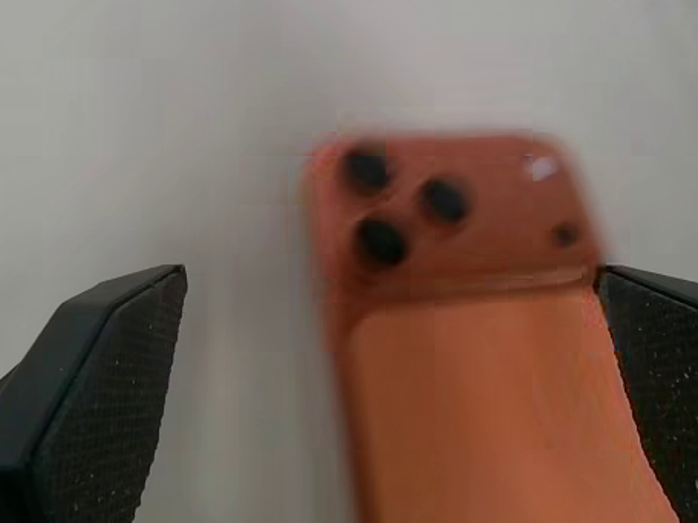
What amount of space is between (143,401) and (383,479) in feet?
0.153

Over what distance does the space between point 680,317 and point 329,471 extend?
7.3 cm

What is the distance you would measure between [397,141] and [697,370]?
0.300ft

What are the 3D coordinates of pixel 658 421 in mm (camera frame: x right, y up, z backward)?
(43, -22, -85)

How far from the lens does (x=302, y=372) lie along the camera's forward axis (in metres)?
0.136

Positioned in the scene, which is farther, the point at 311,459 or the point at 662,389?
the point at 311,459

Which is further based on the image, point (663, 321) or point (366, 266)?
point (366, 266)

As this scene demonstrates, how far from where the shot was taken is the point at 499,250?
142mm

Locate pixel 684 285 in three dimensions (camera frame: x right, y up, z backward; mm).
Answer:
(48, -3, -86)

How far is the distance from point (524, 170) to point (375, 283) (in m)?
0.054

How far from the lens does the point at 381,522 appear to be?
10.4cm

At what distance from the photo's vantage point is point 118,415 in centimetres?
7.3

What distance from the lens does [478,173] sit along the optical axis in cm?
15.1

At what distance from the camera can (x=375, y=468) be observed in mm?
109

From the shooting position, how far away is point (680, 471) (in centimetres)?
8.0

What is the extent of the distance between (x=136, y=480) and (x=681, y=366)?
7.2 cm

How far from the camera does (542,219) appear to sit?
149mm

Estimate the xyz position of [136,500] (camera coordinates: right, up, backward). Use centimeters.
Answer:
(-2.8, -3.1, -7.9)

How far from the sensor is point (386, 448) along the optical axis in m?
0.111
